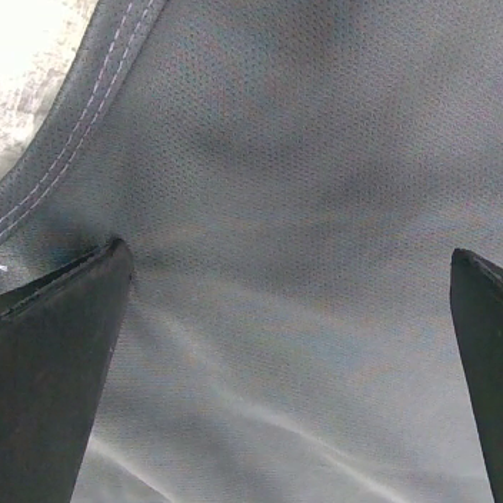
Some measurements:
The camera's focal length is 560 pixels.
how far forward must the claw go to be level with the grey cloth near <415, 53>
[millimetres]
31 mm
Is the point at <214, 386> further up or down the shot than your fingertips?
down
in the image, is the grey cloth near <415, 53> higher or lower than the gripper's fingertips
higher
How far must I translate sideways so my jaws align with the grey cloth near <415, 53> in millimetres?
31 mm to the right
